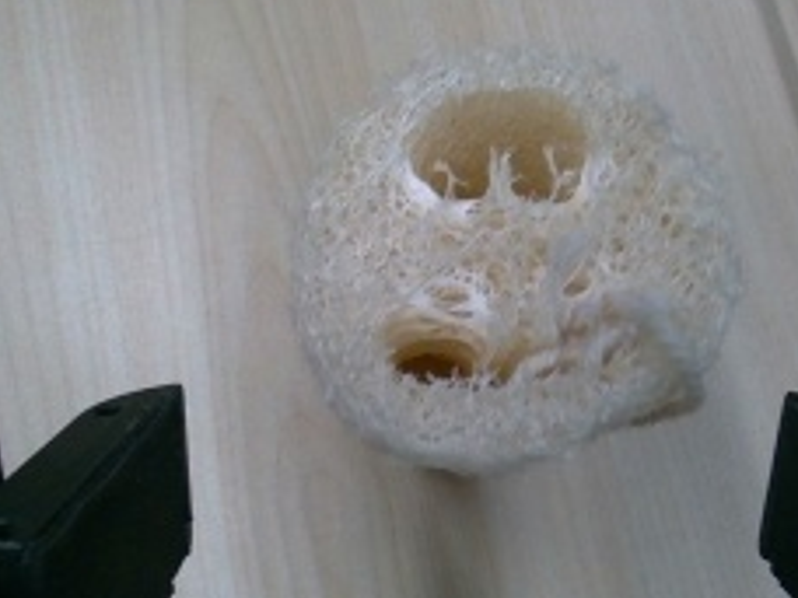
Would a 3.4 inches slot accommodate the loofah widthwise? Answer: yep
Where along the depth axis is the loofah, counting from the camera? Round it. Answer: roughly 4 inches
